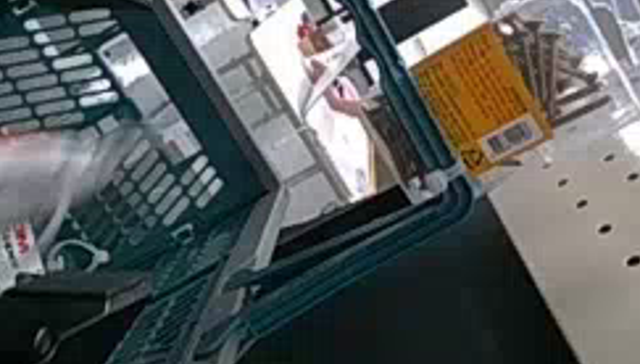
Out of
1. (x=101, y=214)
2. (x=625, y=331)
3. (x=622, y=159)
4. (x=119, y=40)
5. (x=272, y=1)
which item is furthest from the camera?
(x=272, y=1)

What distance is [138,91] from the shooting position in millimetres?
355

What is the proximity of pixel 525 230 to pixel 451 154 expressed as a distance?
0.341ft

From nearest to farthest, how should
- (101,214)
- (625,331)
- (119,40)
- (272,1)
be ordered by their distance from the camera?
(625,331), (119,40), (101,214), (272,1)

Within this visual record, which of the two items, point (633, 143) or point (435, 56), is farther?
point (633, 143)

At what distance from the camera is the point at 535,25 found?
0.197m

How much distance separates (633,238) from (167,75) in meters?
0.270

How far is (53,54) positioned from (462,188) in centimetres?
25.3

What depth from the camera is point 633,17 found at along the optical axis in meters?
0.199

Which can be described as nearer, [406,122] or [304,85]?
[406,122]

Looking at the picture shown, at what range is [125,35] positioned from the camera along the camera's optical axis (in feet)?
1.121

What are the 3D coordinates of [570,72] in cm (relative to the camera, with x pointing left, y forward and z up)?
(-9.3, 20.0, 4.0)

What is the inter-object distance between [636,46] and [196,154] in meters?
0.265

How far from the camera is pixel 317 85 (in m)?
1.803

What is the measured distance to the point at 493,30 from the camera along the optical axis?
20.2 centimetres

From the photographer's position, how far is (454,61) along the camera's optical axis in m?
0.211

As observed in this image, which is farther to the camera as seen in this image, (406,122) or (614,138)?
(614,138)

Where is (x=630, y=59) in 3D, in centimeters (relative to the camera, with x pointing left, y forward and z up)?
(-11.6, 19.7, 4.6)

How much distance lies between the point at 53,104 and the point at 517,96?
0.892 ft

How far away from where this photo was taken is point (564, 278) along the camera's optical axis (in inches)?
9.64

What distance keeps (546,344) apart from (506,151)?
8.1 cm

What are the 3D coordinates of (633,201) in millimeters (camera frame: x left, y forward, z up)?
(-151, 259, -10)

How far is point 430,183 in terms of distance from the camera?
22.3 centimetres
